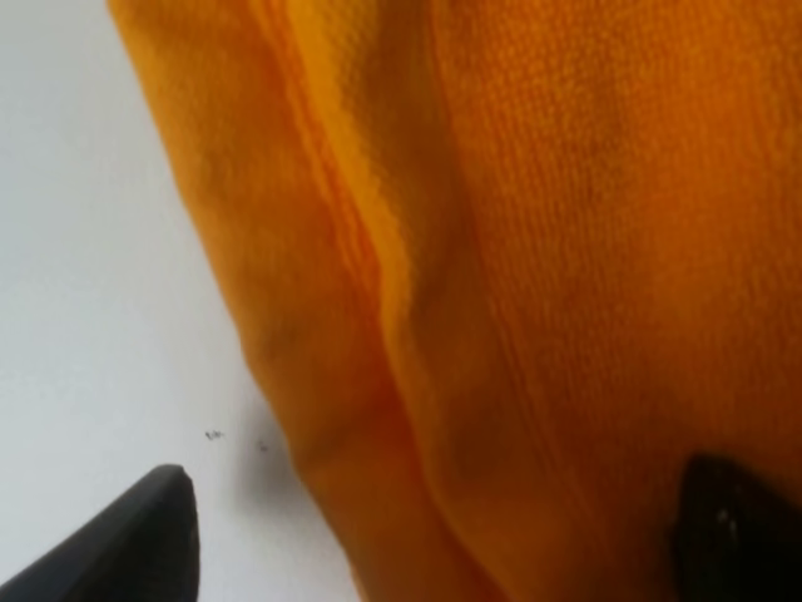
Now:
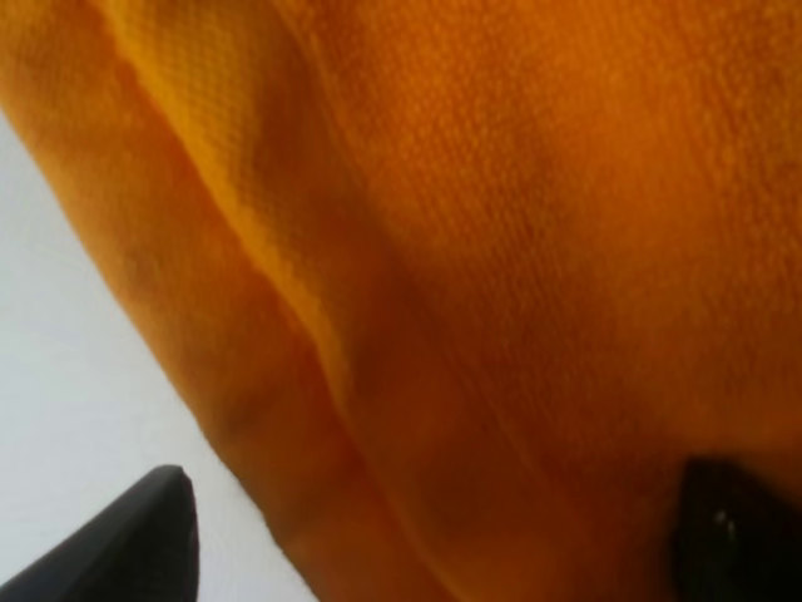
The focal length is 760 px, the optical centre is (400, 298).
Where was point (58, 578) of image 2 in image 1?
on the gripper
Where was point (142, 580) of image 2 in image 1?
on the gripper
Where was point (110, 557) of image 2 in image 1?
on the gripper
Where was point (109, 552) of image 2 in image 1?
on the gripper
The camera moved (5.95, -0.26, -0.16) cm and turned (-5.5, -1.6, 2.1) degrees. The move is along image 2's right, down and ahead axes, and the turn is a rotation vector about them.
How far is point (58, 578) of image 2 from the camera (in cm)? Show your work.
In image 1: it moves with the camera, so can't triangulate
Depth ≈ 7.8 cm
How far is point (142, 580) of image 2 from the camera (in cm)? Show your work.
In image 1: it moves with the camera, so can't triangulate
Depth ≈ 9.1 cm
